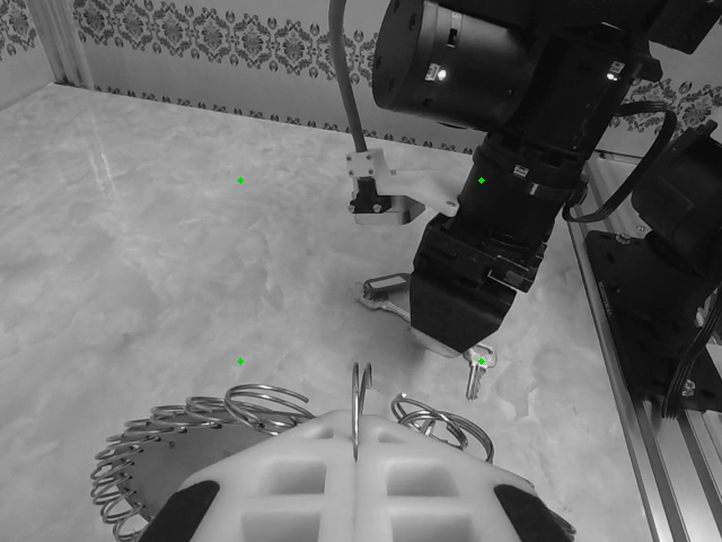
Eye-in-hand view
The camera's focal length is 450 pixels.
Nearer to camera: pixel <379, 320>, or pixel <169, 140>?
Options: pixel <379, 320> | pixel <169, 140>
pixel <379, 320>
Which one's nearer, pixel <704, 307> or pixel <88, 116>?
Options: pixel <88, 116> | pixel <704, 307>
pixel <704, 307>
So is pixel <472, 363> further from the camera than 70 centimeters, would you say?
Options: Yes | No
No
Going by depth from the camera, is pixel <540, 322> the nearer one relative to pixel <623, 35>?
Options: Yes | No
No
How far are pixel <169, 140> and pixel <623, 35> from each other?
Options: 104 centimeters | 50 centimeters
50 centimeters
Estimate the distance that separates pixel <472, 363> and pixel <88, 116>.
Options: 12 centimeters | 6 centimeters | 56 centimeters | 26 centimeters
56 centimeters
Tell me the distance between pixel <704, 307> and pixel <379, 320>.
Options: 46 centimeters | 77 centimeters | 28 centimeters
28 centimeters
